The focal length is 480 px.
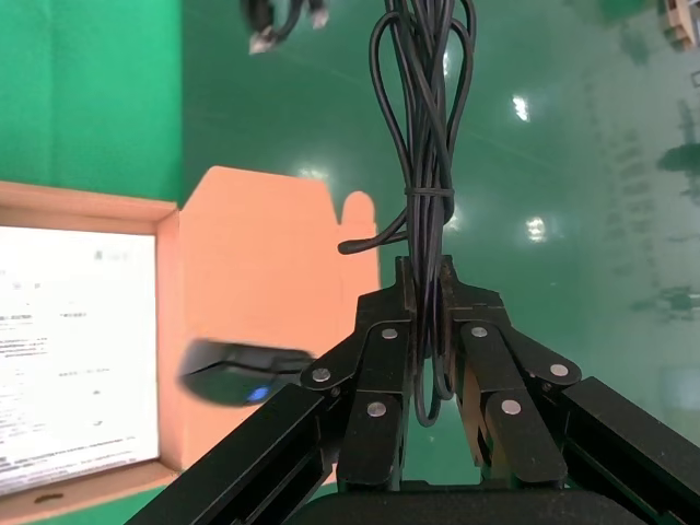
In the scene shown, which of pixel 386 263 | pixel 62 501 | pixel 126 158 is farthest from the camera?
pixel 386 263

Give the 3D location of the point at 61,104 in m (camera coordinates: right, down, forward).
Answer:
(-0.252, -0.139, 0.443)

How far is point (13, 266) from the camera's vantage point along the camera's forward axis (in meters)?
0.403

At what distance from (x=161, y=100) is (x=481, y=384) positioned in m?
0.497

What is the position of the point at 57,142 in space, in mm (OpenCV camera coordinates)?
(-253, -104, 438)

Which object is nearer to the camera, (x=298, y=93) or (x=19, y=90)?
(x=19, y=90)

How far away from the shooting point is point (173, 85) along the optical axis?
510mm

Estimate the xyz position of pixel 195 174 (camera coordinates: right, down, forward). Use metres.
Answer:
(-0.159, -0.091, 0.512)

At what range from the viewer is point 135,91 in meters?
0.485

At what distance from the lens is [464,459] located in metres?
0.697

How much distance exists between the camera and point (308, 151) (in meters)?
0.606

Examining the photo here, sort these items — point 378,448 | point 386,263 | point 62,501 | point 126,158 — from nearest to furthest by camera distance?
point 378,448
point 62,501
point 126,158
point 386,263

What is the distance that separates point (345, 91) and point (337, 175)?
0.417 feet

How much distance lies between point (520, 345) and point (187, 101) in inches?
19.59

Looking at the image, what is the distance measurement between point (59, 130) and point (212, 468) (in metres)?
0.453

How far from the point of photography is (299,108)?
0.611 metres

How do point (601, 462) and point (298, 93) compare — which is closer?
point (601, 462)

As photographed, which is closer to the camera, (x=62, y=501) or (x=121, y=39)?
(x=62, y=501)

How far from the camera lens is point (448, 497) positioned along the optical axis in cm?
6.6

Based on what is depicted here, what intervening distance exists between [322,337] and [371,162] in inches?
11.11

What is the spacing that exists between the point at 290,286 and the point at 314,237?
0.062 m

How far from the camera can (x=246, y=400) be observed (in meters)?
0.450

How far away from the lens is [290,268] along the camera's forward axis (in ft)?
1.639
